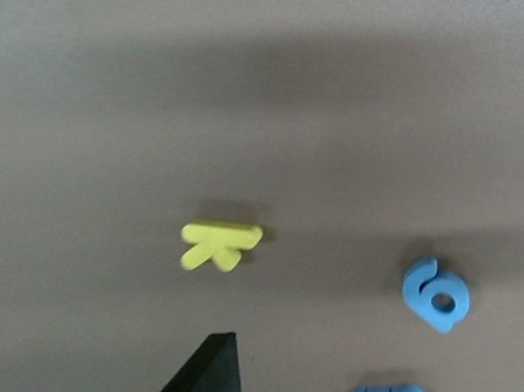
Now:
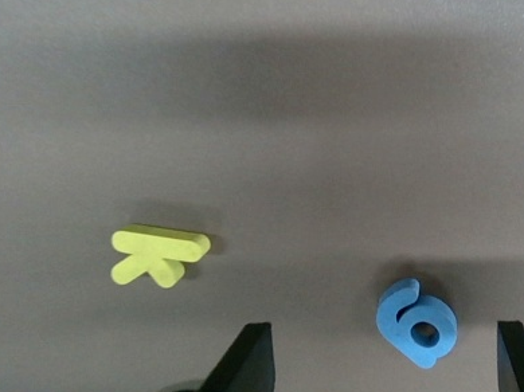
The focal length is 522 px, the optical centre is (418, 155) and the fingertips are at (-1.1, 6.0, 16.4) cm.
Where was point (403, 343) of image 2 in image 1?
[425, 311]
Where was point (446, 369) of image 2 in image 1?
[462, 333]
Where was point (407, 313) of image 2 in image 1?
[427, 286]
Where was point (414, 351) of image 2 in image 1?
[434, 318]
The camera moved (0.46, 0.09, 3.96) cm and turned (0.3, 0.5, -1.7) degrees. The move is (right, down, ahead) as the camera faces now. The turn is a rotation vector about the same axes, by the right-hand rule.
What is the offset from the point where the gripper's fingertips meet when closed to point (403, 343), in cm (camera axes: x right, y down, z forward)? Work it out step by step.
Same point in image 1: (425, 311)
Lens distortion: small
With the camera's turn undone = (425, 311) rotated by (-0.3, -0.5, 1.7) degrees = (416, 314)
Disparity in y = 314 - 343 = -29 px
Pixels from centre = 314 - 155 = 159 px
Depth = (focal length * move down - pixels from centre * move ahead) / disparity = (522 * 0.09 - 159 * 3.96) / (-29) = (46.98 - 629.64) / (-29) = -582.66 / (-29) = 20.1 cm
Right of the camera = (x - centre x) * depth / focal length = (403 - 418) * 20.1 / 522 = -0.6 cm
Down from the camera = (y - centre y) * depth / focal length = (343 - 155) * 20.1 / 522 = 7.2 cm
From the fingertips = (right, down, depth) - fingertips = (-0.6, 7.2, 20.1) - (-1.1, 6.0, 16.4) = (0.5, 1.2, 3.7) cm
Is that point where the fingertips would close? no
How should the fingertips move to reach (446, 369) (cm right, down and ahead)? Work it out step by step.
Same point in image 1: (462, 333)
Lens distortion: small
With the camera's turn undone = (462, 333) rotated by (-0.3, -0.5, 1.7) degrees = (452, 337)
Disparity in y = 337 - 369 = -32 px
Pixels from centre = 337 - 155 = 182 px
Depth = (focal length * move down - pixels from centre * move ahead) / disparity = (522 * 0.09 - 182 * 3.96) / (-32) = (46.98 - 720.72) / (-32) = -673.74 / (-32) = 21.1 cm
Right of the camera = (x - centre x) * depth / focal length = (446 - 418) * 21.1 / 522 = 1.1 cm
Down from the camera = (y - centre y) * depth / focal length = (369 - 155) * 21.1 / 522 = 8.7 cm
From the fingertips = (right, down, depth) - fingertips = (1.1, 8.7, 21.1) - (-1.1, 6.0, 16.4) = (2.2, 2.7, 4.7) cm
Is that point where the fingertips would close? no
